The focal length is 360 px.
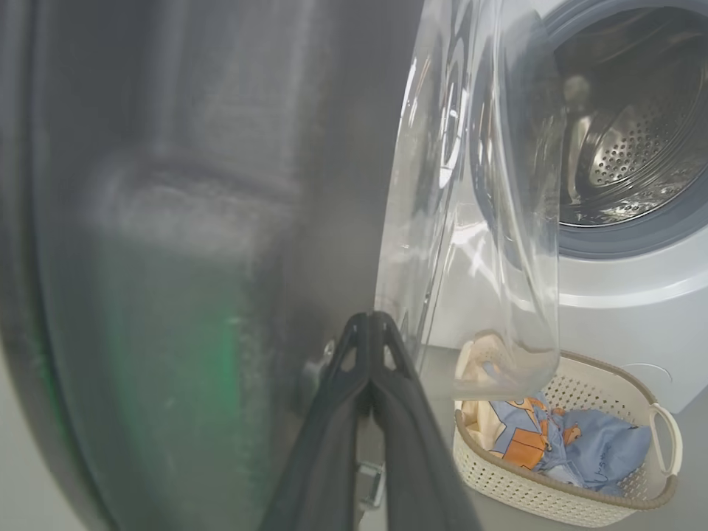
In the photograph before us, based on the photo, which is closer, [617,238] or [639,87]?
[639,87]

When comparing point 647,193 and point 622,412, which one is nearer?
point 647,193

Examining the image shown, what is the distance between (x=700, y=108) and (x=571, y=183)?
0.16 metres

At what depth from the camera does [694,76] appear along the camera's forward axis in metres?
0.35

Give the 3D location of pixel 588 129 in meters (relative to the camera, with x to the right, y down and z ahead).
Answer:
(0.291, -0.169, 0.429)

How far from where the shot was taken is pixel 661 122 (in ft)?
1.28

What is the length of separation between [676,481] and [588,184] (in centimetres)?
38.5

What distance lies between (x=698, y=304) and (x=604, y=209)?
0.19 meters

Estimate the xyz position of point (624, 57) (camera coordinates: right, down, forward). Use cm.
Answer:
(29.5, -22.9, 36.6)

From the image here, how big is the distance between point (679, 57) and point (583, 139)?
124 mm

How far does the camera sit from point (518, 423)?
1.677 feet

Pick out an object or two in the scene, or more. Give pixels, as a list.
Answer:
- door (203,258)

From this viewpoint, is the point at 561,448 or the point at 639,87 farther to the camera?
the point at 561,448

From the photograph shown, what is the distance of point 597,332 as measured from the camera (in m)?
0.56

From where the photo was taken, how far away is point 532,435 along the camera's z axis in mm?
494

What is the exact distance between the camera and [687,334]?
19.88 inches

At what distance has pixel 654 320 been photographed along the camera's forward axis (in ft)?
1.67

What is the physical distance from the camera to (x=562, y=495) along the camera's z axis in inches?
16.74
